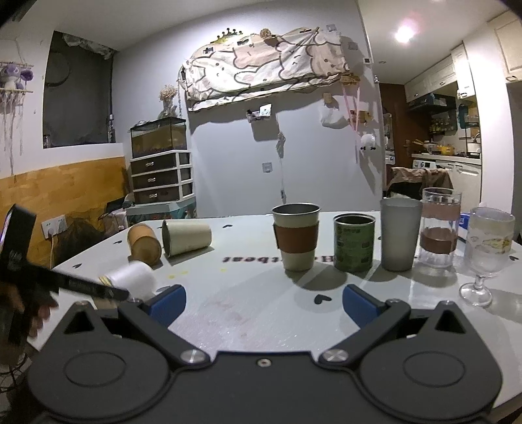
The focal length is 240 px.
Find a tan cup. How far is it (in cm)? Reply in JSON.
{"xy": [143, 244], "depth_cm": 45.0}
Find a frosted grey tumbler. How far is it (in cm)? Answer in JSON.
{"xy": [399, 233], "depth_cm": 33.7}
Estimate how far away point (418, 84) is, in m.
2.24
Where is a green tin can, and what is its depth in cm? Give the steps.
Pixel: (353, 243)
Edges: (333, 243), (374, 243)
Apparent size = 374 - 333 = 41 px
Actual size ≈ 6.7 cm
Distance from the camera = focal length · actual size / apparent size = 240 · 6.7 / 41 = 39.2 cm
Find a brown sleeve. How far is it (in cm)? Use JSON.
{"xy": [296, 240], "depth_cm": 38.2}
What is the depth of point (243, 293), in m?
0.35
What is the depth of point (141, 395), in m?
0.04
